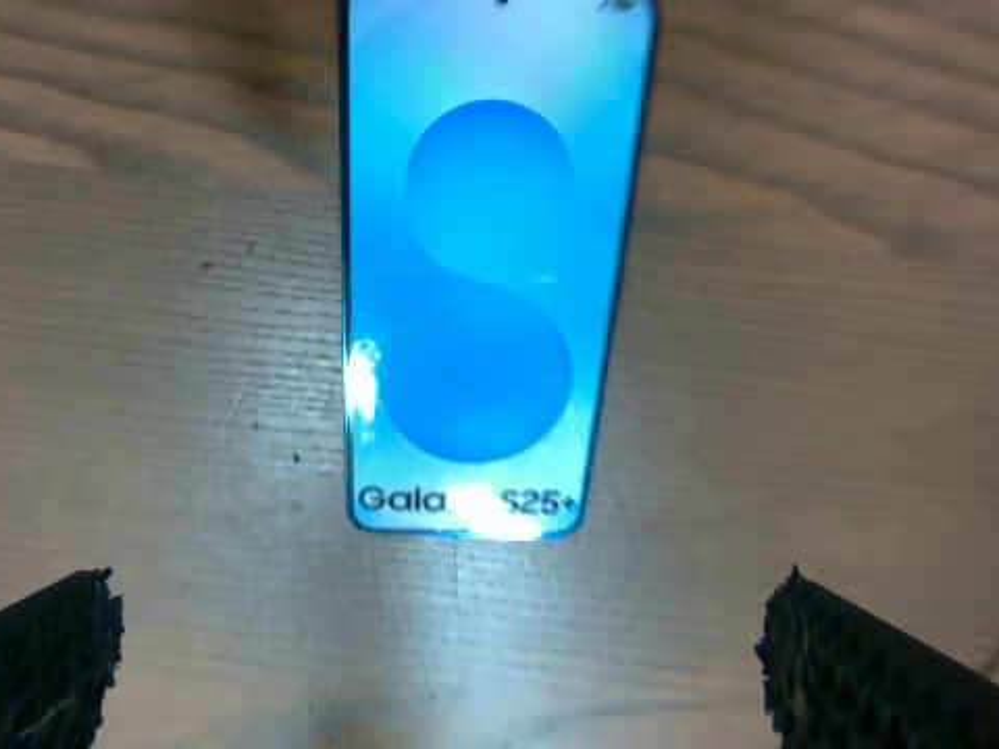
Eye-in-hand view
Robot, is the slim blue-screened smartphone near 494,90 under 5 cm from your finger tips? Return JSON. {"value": false}
